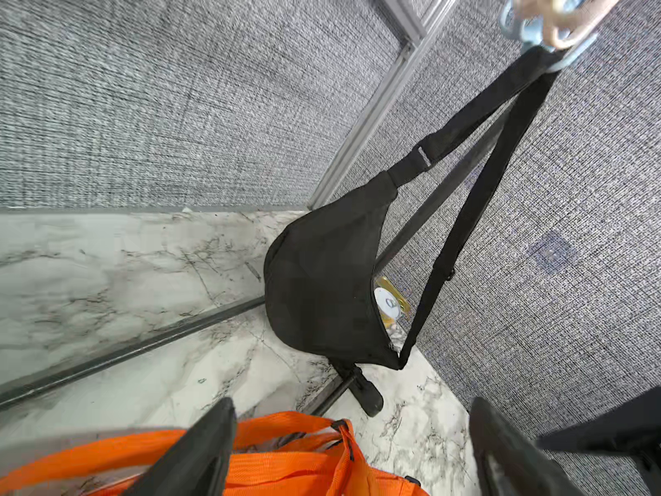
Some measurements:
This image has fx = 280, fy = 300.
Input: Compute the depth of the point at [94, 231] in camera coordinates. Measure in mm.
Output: The point at [94, 231] sits about 394 millimeters away.
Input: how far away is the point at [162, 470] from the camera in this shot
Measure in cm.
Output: 6.5 centimeters.
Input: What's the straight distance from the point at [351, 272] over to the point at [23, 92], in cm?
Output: Just about 39.5 centimeters.
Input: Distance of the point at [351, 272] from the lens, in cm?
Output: Approximately 28.1 centimeters.
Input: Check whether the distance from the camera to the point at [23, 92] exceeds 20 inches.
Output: no
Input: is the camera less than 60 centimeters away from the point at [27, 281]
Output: yes
